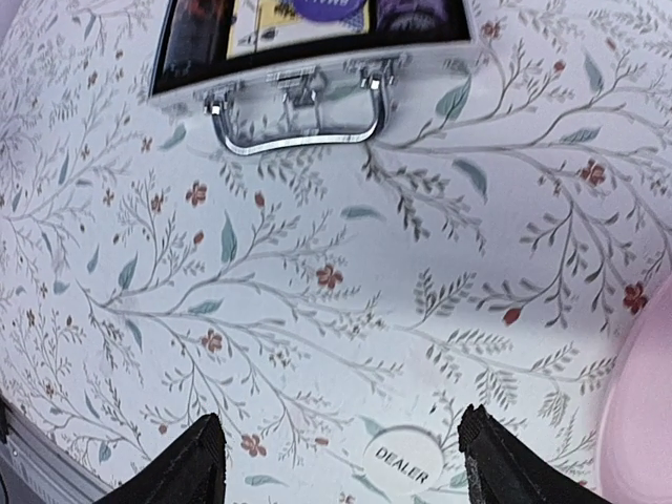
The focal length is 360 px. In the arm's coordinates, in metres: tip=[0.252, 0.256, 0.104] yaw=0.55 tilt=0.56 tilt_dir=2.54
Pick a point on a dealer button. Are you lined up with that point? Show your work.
Dealer button: at (404, 460)
Where the gripper would land: (385, 356)
Error right in the image ≈ 0.012 m
Error up in the image ≈ -0.065 m
Image right, in the arm's axes = (cos(yaw), sin(yaw)) = (cos(0.55), sin(0.55)) = (0.853, 0.523)
Image up, in the arm's axes = (-sin(yaw), cos(yaw)) = (-0.523, 0.853)
Move = error right * image right + error up * image up = 0.012 * (0.853, 0.523) + (-0.065) * (-0.523, 0.853) = (0.044, -0.049) m
Target = tip + move = (0.252, 0.256) + (0.044, -0.049) = (0.296, 0.207) m
Length of the move = sqrt(0.044^2 + (-0.049)^2) = 0.066 m
Lined up (within 0.02 m)? 0.066 >= 0.02, so no
